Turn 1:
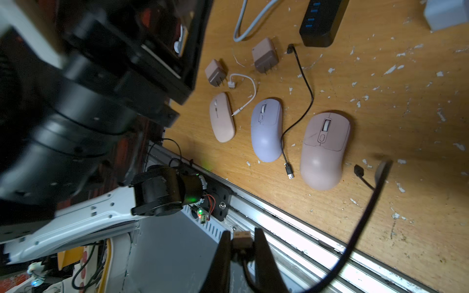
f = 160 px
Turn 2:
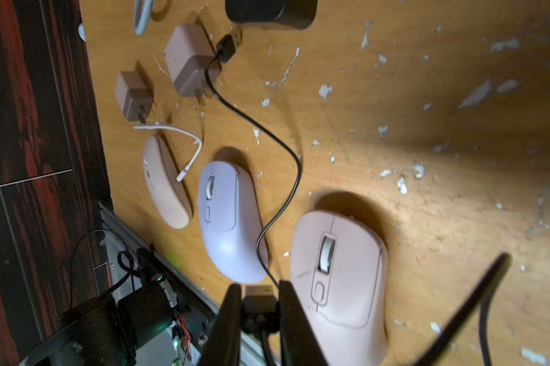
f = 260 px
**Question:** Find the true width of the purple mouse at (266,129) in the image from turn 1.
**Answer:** Around 5.6 cm, I'd say.

